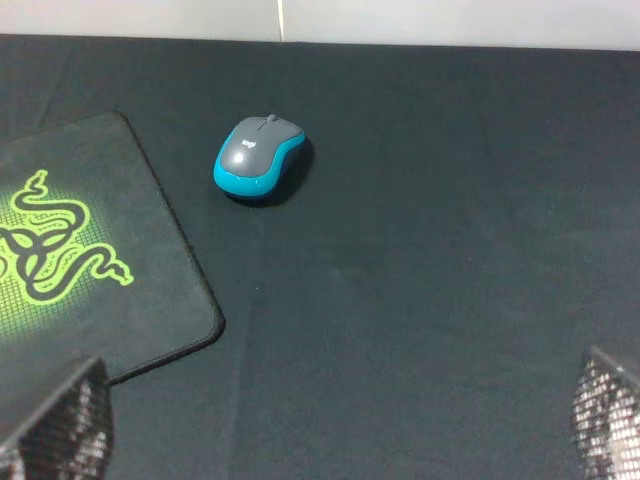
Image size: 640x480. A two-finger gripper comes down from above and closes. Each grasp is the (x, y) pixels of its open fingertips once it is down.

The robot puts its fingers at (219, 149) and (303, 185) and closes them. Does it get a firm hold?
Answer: Yes

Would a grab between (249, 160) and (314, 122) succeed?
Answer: No

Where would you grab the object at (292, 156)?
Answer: [[219, 147], [307, 181]]

